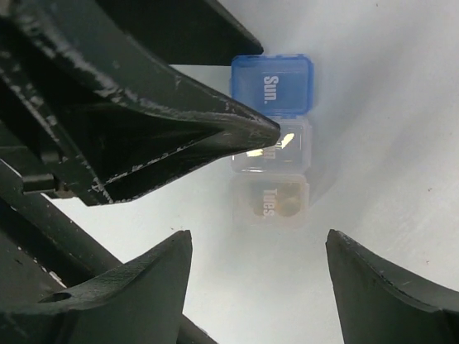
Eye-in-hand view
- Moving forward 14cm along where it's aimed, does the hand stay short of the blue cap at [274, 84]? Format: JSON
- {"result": false}
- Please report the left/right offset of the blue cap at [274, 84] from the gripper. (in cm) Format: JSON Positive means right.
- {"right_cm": 0.8}
